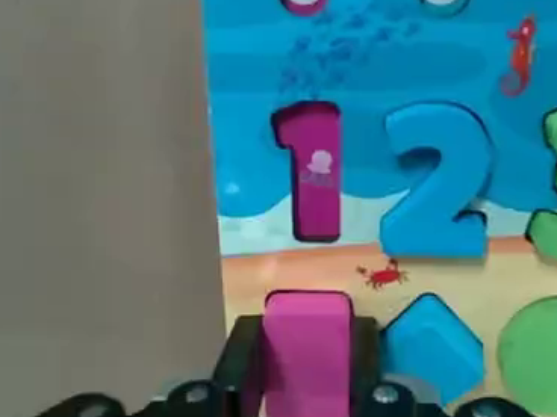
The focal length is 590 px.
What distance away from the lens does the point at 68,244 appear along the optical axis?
0.572 feet

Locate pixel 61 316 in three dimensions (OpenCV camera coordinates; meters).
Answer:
(-0.064, 0.032, 0.185)

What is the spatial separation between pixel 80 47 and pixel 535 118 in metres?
0.11

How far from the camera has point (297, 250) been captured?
0.15 meters

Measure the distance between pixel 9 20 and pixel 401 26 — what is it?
0.327ft

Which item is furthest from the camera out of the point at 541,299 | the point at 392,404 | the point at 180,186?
the point at 180,186

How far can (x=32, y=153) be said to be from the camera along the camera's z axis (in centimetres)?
16.5

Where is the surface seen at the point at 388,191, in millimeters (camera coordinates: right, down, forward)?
(26, -4, 135)

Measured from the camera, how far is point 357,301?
154mm

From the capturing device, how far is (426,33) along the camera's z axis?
11.8cm

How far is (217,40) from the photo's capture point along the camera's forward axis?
0.13 m

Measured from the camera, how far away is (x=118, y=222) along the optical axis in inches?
6.67

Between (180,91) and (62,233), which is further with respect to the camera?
(62,233)

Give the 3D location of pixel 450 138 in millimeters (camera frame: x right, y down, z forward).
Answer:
(37, -15, 124)

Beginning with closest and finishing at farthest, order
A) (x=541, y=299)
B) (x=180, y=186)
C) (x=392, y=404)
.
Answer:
(x=392, y=404)
(x=541, y=299)
(x=180, y=186)

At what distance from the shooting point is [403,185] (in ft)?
0.44

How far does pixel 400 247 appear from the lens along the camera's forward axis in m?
0.14

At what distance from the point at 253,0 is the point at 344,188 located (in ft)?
0.15

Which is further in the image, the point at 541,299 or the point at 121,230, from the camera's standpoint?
the point at 121,230

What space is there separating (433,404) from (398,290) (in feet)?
0.12

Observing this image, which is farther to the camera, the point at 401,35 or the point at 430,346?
the point at 430,346

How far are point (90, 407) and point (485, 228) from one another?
0.09 metres
